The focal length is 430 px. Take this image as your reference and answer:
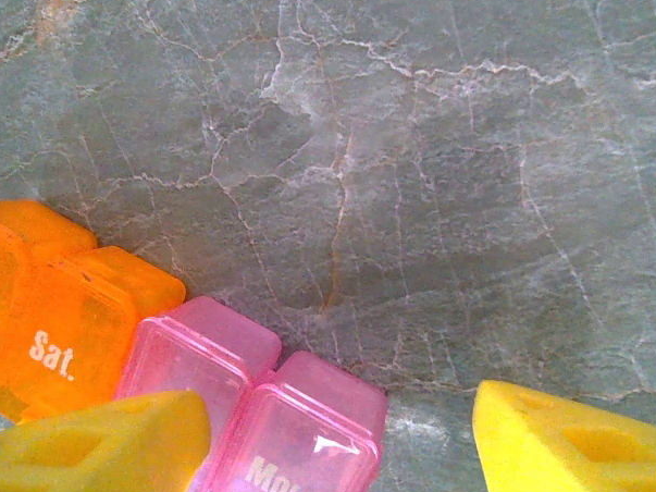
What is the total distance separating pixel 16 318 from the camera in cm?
9.8

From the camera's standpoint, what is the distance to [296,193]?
0.329 feet

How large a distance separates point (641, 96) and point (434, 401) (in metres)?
0.077

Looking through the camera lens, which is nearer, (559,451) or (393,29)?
(559,451)

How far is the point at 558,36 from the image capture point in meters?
0.081

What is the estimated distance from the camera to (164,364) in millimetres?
91

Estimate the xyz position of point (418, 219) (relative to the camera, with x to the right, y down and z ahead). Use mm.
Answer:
(20, -6, 94)

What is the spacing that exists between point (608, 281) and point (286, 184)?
7.2 cm

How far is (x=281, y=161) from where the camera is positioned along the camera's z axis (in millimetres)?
100

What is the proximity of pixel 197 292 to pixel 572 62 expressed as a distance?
100 millimetres

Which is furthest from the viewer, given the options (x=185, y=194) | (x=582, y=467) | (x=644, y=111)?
(x=185, y=194)

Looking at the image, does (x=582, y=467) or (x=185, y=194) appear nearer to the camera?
(x=582, y=467)

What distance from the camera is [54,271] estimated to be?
95mm

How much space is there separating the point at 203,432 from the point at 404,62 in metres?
0.091

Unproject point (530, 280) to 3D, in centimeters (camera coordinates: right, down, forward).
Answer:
(4.3, 0.7, 9.0)

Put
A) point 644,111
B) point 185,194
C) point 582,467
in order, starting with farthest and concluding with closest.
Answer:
point 185,194
point 644,111
point 582,467

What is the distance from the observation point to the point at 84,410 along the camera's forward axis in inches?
3.00

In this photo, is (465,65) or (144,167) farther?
(144,167)

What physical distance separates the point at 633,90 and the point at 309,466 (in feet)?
0.320

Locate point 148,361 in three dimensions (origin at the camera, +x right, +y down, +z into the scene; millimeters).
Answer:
(-39, 25, 92)

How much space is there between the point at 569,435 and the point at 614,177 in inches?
1.96

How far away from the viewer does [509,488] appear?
3.02 inches

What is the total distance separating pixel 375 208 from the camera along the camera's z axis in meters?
0.096
